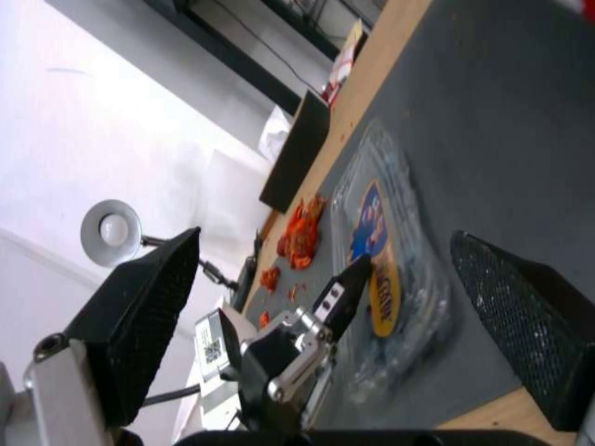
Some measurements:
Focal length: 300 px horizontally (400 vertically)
real distance pixel (390, 256) to pixel (42, 111)	1055 mm
depth of pixel (506, 148)	210 mm
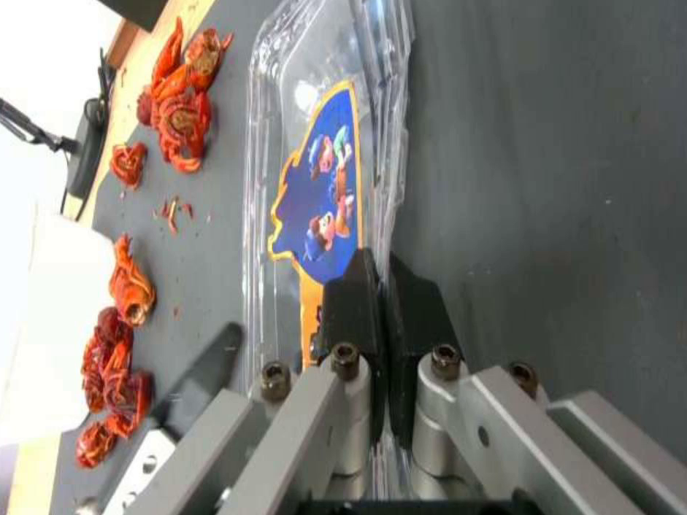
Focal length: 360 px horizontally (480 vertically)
real distance pixel (98, 213) to pixel (85, 141)	153 mm
depth of pixel (363, 93)	159 mm
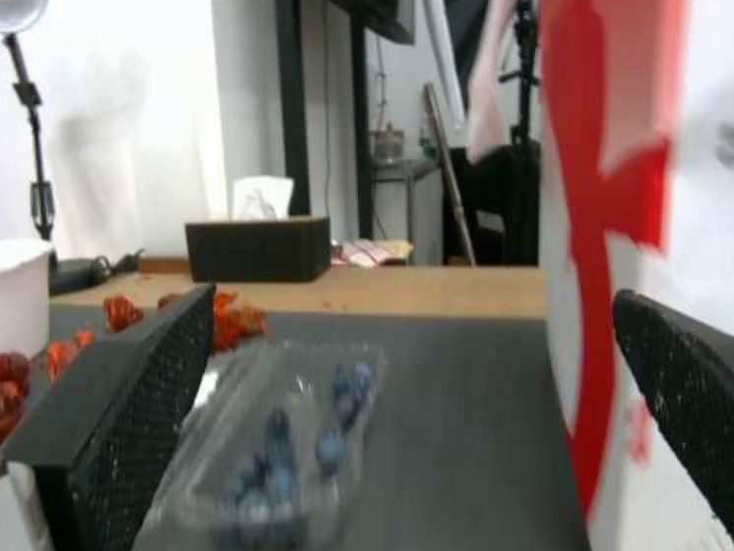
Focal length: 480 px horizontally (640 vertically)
real distance pixel (19, 4) to pixel (404, 187)	1380 mm
depth of pixel (411, 75)	2542 mm
